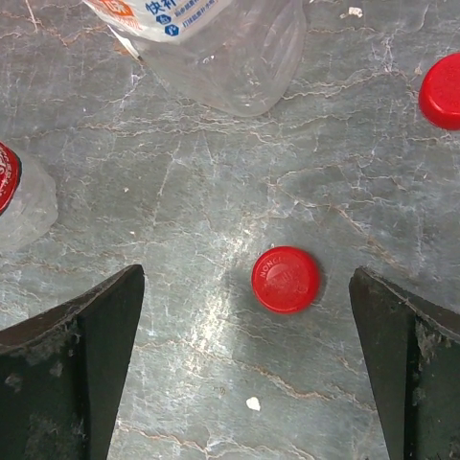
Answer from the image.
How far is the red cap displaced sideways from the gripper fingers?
17 millimetres right

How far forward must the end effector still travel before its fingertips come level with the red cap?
12 millimetres

